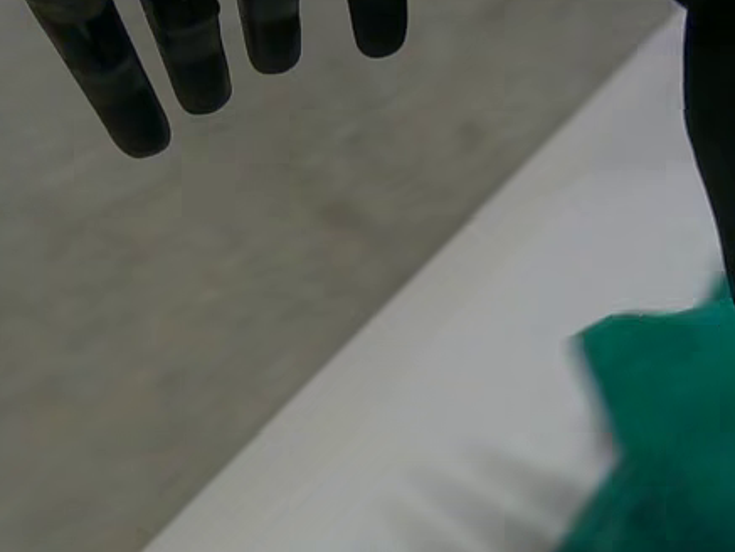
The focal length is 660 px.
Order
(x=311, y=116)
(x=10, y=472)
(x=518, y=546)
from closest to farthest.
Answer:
(x=518, y=546) < (x=10, y=472) < (x=311, y=116)

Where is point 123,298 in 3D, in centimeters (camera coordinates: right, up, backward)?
(-22.9, -2.2, -63.2)

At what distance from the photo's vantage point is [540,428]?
1.061 ft

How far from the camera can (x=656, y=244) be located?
38.9 centimetres

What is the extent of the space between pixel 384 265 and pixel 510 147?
0.213 meters

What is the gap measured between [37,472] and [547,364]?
18.97 inches

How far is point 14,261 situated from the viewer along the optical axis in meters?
0.602

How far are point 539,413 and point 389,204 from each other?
0.422m

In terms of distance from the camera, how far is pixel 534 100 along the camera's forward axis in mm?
790

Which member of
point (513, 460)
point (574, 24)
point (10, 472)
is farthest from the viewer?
point (574, 24)

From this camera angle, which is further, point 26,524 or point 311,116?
point 311,116

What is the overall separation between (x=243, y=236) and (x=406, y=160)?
0.198 metres

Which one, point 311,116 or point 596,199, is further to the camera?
point 311,116

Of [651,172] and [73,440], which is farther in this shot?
[73,440]

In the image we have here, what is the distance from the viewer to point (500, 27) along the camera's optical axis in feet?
2.548

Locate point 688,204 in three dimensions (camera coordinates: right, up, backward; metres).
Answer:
(0.200, 0.045, -0.402)

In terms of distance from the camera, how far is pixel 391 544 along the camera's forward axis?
33.5 centimetres

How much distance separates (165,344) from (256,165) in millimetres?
198

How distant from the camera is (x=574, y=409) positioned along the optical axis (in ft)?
1.039

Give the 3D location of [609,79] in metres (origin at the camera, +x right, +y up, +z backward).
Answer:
(0.303, 0.245, -0.818)

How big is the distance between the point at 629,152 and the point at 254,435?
44.4 cm

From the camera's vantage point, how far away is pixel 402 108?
733mm

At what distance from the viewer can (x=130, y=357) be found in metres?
0.632
